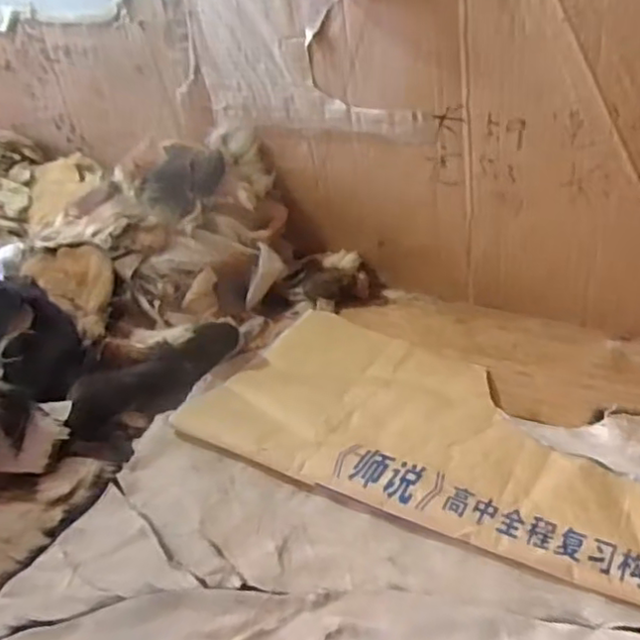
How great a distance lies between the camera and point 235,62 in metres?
0.91

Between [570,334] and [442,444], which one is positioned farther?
[570,334]

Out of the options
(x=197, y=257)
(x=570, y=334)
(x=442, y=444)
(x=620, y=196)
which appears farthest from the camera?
(x=197, y=257)

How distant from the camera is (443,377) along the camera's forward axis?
2.563 feet

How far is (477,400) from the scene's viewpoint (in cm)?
73.0

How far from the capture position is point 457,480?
2.035 ft

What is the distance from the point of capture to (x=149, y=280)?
0.90m

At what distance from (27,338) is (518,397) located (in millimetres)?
584

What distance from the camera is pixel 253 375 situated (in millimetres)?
820

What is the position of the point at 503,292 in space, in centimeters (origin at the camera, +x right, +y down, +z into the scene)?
(26.8, -4.0, 90.0)

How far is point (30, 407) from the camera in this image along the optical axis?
721 millimetres

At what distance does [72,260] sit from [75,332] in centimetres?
10.9

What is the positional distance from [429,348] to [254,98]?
443 millimetres

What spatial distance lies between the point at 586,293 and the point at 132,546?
2.056ft

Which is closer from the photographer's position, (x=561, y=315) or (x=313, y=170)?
(x=561, y=315)

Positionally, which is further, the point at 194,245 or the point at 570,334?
the point at 194,245

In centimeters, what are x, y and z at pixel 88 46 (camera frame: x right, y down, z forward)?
(-36.2, -43.6, 104.7)

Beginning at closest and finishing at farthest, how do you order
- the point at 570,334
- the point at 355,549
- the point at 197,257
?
the point at 355,549
the point at 570,334
the point at 197,257

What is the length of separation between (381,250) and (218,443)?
410 mm

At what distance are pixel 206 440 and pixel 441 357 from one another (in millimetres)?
313

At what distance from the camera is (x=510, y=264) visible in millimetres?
869

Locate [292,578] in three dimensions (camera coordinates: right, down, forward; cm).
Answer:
(-2.1, 22.9, 58.3)

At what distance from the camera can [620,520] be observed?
0.55 metres
